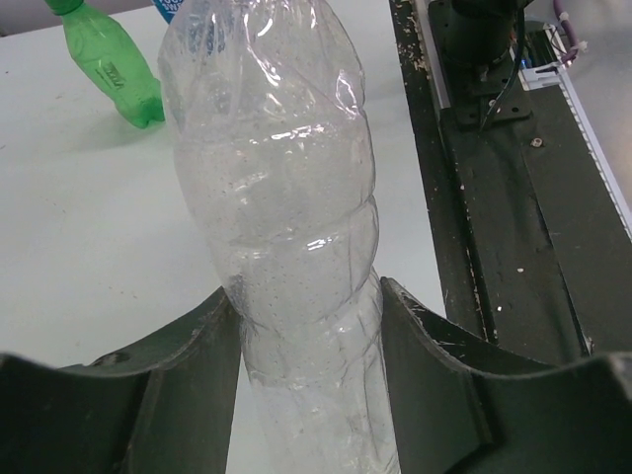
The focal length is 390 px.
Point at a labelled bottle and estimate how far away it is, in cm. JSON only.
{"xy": [262, 76], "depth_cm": 9.0}
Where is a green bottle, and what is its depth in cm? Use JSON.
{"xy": [102, 48], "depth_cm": 38.2}
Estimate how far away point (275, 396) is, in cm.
12.8
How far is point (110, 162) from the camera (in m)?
0.459
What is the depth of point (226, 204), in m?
0.096
